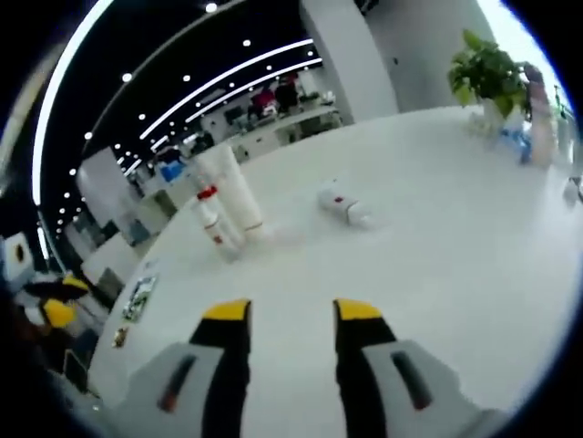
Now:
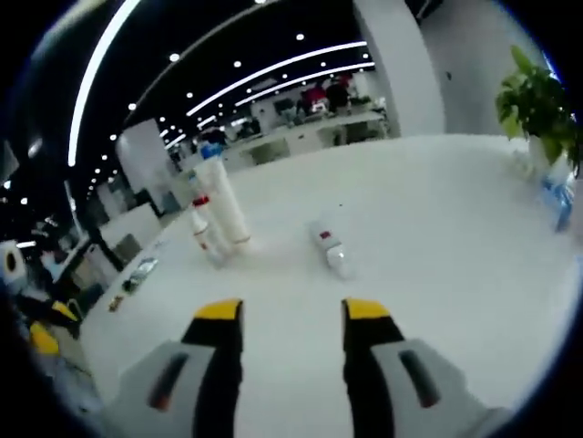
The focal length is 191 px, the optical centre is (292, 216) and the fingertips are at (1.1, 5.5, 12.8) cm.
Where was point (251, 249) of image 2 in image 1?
[263, 234]
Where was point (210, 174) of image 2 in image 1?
[219, 161]
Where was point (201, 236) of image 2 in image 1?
[214, 229]
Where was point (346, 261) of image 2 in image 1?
[368, 214]
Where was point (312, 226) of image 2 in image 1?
[323, 197]
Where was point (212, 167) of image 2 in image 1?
[221, 152]
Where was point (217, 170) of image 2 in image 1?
[225, 154]
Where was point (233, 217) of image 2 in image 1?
[245, 201]
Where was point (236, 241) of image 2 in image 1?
[248, 228]
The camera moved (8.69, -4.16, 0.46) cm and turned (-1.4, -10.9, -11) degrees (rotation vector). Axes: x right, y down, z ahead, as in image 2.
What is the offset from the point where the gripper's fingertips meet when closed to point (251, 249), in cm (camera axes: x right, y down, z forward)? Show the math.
In image 1: (263, 234)
Lens distortion: small
Corrected for the turn = (263, 234) rotated by (1.4, 10.9, 11) degrees = (297, 227)
Disparity in x = 297 - 251 = 46 px
Pixels from centre = 297 - 292 = 5 px
Depth = (focal length * move right - pixels from centre * move ahead) / disparity = (191 * 8.69 - 5 * 0.46) / 46 = (1659.79 - 2.3) / 46 = 1657.49 / 46 = 36.0 cm
Right of the camera: about -7.9 cm
Down from the camera: about 6.4 cm
From the fingertips = (right, down, depth) - fingertips = (-7.9, 6.4, 36.0) - (1.1, 5.5, 12.8) = (-9.0, 0.9, 23.2) cm
Between the fingers? no
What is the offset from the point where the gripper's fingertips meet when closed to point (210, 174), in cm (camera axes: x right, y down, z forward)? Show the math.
In image 1: (219, 161)
Lens distortion: small
Corrected for the turn = (219, 161) rotated by (1.4, 10.9, 11) degrees = (269, 150)
Disparity in x = 269 - 210 = 59 px
Pixels from centre = 269 - 292 = -23 px
Depth = (focal length * move right - pixels from centre * move ahead) / disparity = (191 * 8.69 - (-23) * 0.46) / 59 = (1659.79 - (-10.58)) / 59 = 1670.37 / 59 = 28.3 cm
Right of the camera: about -13.1 cm
Down from the camera: about -6.8 cm
From the fingertips = (right, down, depth) - fingertips = (-13.1, -6.8, 28.3) - (1.1, 5.5, 12.8) = (-14.2, -12.3, 15.5) cm
Between the fingers? no
